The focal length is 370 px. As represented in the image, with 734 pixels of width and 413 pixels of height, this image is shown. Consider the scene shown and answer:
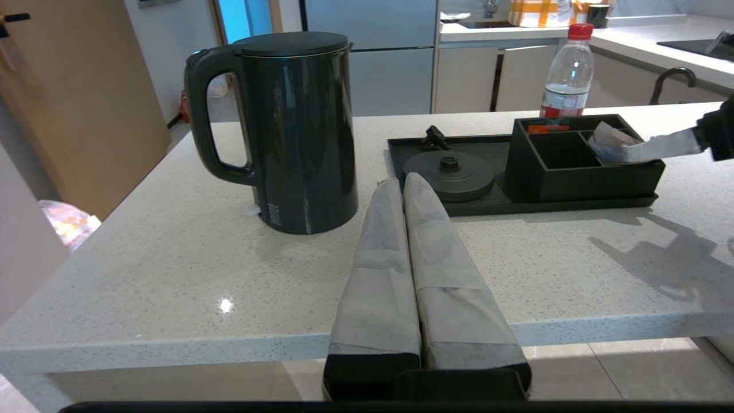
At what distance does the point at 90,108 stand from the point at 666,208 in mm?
2403

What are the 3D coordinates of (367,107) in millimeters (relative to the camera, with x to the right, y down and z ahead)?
(-3, -563, 1978)

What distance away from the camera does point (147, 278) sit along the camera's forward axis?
1.405 feet

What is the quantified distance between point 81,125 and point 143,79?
2.589 ft

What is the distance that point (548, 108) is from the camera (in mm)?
601

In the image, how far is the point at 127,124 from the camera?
2272 mm

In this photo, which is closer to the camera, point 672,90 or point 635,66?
point 672,90

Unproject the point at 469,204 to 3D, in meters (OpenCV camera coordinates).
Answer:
(0.145, -0.014, 0.538)

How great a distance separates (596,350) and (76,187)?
7.688 feet

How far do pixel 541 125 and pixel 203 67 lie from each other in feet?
1.533

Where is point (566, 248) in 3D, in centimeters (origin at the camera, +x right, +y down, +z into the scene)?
(24.2, 4.2, 45.6)

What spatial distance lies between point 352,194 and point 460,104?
175.9 centimetres

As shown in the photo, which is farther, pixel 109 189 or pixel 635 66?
pixel 109 189

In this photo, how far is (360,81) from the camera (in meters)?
1.899

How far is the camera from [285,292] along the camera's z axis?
40.2 cm

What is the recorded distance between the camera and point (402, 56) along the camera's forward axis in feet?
6.075

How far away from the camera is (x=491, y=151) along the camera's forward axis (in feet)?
2.222

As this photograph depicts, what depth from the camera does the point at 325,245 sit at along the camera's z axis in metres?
0.468

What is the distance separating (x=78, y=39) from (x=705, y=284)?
2541 mm

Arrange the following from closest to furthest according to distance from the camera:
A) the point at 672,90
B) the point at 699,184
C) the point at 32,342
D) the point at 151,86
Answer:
the point at 32,342 → the point at 699,184 → the point at 672,90 → the point at 151,86

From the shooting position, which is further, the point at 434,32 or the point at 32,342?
the point at 434,32

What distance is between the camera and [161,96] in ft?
9.747

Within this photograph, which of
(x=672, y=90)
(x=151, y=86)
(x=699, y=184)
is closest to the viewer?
(x=699, y=184)
